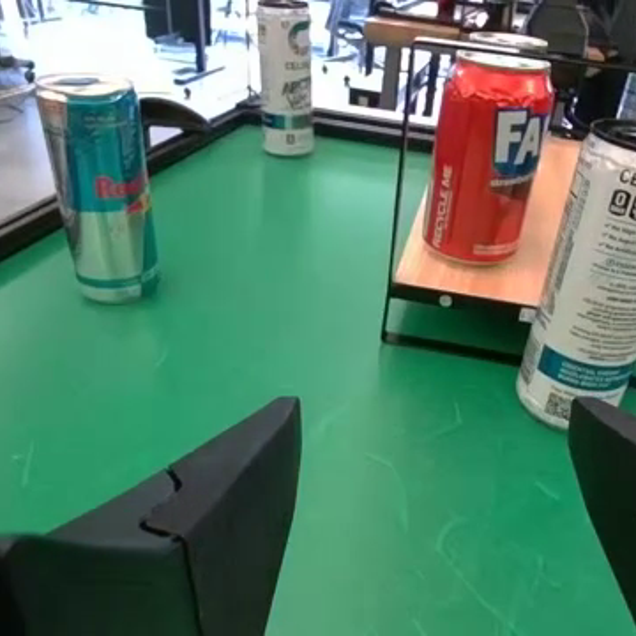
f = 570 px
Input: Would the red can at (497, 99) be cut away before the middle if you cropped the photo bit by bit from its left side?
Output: No.
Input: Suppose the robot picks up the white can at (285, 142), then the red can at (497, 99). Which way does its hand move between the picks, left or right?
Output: Right.
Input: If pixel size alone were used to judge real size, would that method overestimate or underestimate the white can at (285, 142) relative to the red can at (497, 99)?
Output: Underestimate.
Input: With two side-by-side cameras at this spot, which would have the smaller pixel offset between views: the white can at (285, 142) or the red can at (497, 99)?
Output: The white can.
